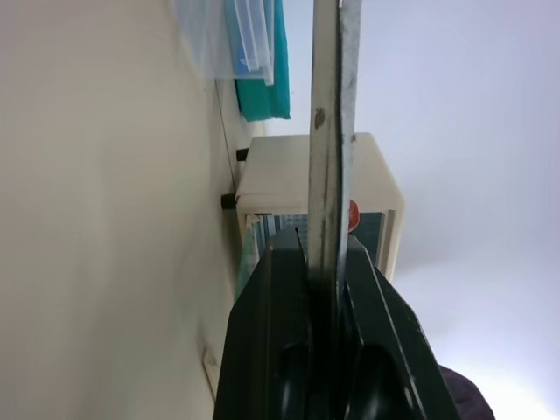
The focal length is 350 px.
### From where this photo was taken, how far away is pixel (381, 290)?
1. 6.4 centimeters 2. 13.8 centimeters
1

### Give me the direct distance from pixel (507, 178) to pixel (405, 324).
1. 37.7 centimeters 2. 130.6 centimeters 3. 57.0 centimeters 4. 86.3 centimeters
4

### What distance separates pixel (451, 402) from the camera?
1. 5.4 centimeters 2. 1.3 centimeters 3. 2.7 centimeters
1

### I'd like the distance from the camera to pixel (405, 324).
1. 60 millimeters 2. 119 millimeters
1

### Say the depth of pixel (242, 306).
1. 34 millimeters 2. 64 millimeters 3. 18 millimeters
2

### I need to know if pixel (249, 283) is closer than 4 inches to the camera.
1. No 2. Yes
2

